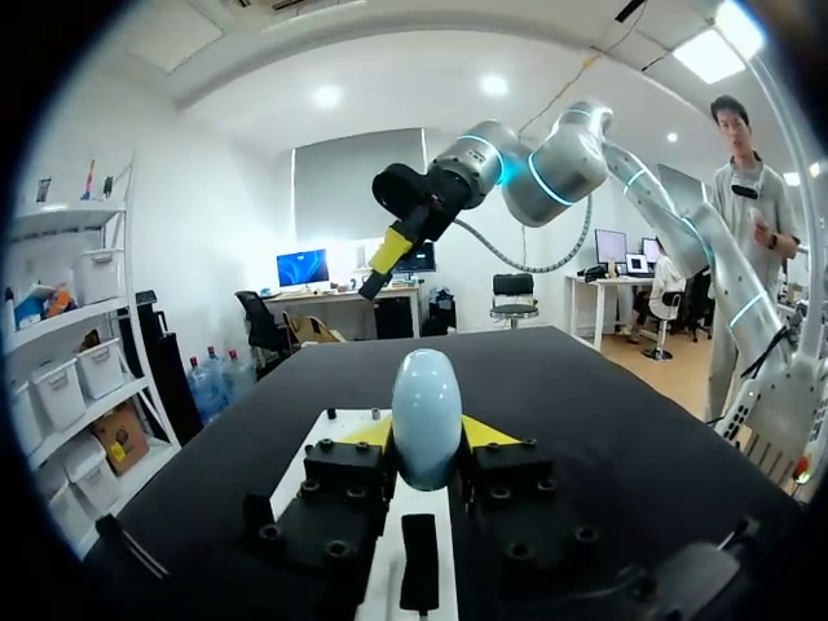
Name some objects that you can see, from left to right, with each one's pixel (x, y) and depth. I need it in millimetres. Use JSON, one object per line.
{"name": "computer monitor", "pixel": [308, 267], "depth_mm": 2613}
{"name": "white desk", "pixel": [412, 293], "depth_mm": 2195}
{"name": "black office chair", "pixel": [514, 285], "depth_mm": 1923}
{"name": "white desk", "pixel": [602, 283], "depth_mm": 1939}
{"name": "computer monitor", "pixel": [611, 245], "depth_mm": 2281}
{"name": "computer monitor", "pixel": [650, 247], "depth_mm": 2517}

